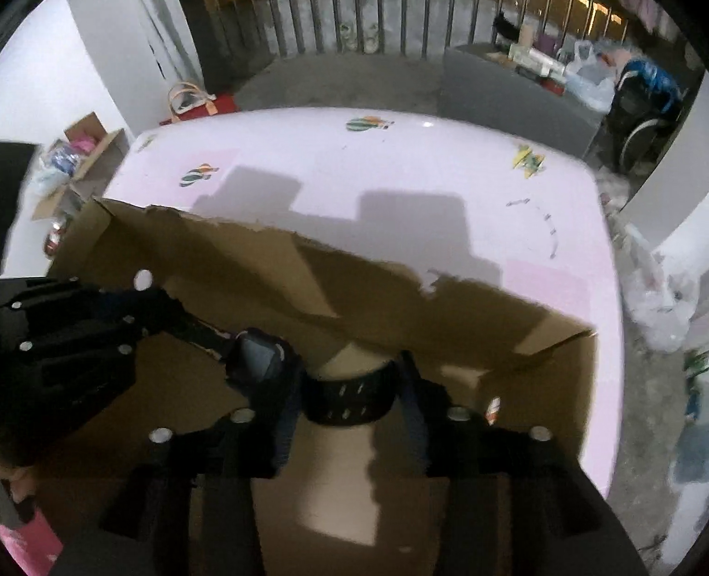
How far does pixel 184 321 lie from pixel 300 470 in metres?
0.13

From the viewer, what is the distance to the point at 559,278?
0.711 feet

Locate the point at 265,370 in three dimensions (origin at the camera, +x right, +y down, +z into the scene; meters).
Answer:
(-0.056, 0.052, 0.165)

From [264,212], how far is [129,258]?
14.0cm

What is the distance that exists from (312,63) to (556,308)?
201.5cm

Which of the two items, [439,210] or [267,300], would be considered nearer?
[267,300]

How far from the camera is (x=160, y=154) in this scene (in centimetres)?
34.9

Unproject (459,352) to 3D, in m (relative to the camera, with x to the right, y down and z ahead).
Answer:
(0.064, 0.039, 0.160)

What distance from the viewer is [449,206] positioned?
25.5 centimetres

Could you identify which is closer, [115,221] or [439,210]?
[115,221]

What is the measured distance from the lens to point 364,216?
0.26m

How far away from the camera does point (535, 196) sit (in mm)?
256

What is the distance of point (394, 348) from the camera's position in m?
0.19

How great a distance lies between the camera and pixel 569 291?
8.30 inches

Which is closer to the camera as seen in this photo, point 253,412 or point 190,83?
point 253,412

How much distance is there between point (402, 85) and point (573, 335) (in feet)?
5.33

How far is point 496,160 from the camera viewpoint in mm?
281
